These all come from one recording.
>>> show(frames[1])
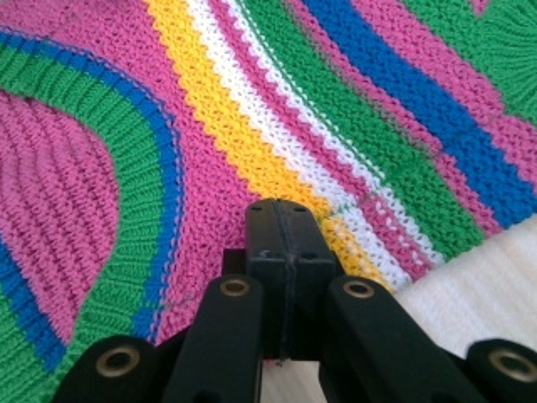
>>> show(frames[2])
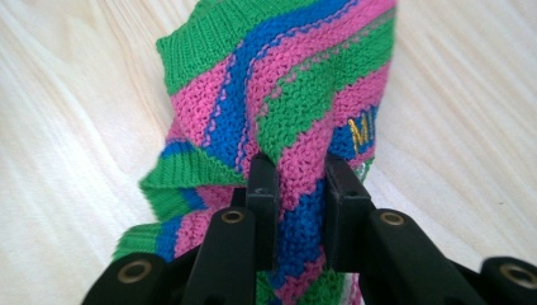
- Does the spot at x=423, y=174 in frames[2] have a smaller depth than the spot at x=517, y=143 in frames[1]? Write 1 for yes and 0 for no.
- 0
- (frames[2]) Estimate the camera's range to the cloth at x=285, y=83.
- 3.6 inches.
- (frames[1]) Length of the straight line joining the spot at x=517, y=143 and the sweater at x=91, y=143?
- 4.9 inches.
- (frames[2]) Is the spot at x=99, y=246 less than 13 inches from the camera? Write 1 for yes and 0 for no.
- 1
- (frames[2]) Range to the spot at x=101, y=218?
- 5.6 inches.
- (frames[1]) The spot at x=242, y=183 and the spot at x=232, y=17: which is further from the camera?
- The spot at x=232, y=17.
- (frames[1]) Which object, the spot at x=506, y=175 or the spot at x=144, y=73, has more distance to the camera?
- The spot at x=144, y=73.
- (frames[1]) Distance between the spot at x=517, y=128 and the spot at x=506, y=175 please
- 0.6 inches.
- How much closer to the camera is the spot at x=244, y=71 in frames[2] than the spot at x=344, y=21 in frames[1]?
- 0.9 inches.
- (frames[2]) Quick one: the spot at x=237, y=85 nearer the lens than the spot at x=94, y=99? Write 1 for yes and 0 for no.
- 1
